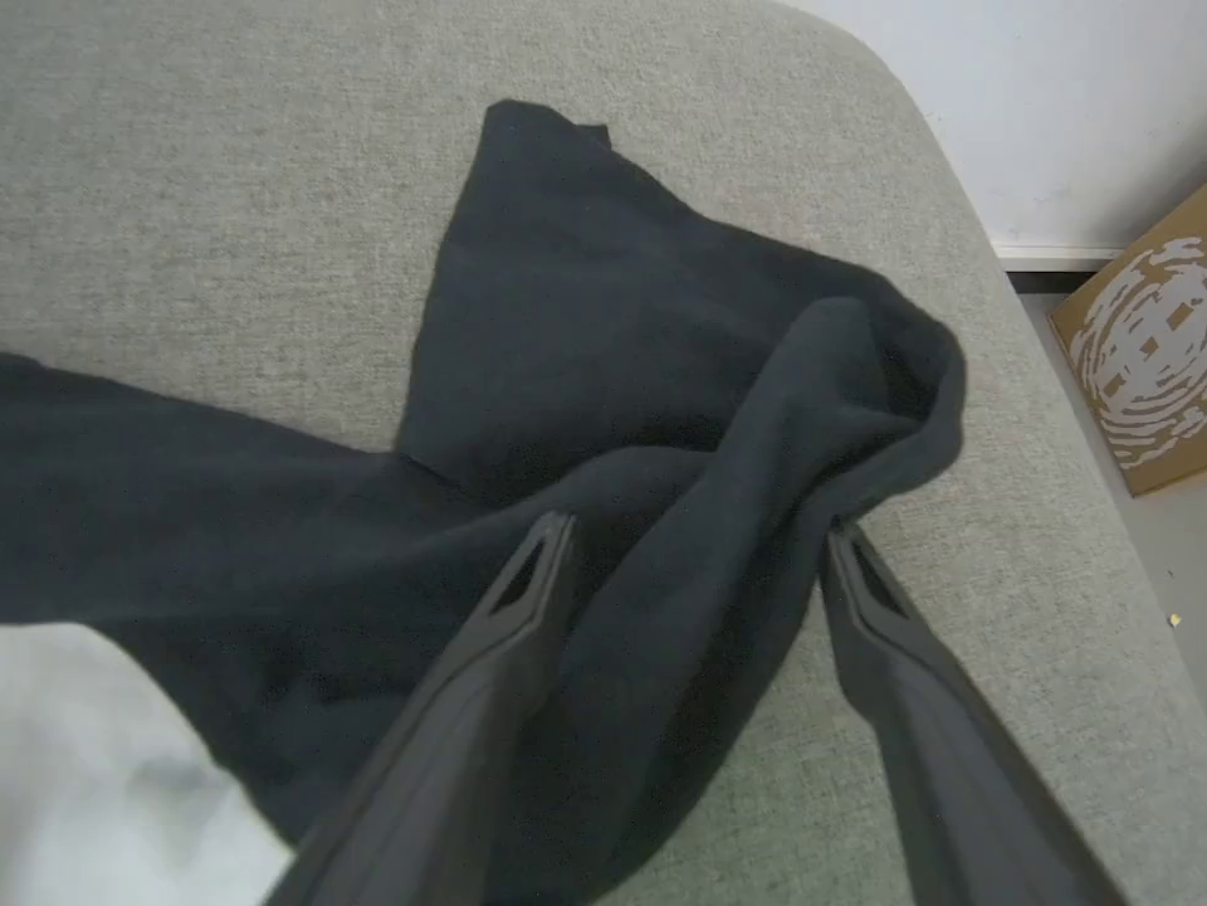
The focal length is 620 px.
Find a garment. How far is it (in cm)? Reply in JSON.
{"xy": [687, 385], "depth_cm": 15.7}
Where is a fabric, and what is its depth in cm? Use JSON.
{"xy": [184, 161], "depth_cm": 16.1}
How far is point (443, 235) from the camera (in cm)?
16.9
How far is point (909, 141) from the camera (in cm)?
26.4
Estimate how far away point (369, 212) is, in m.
0.167
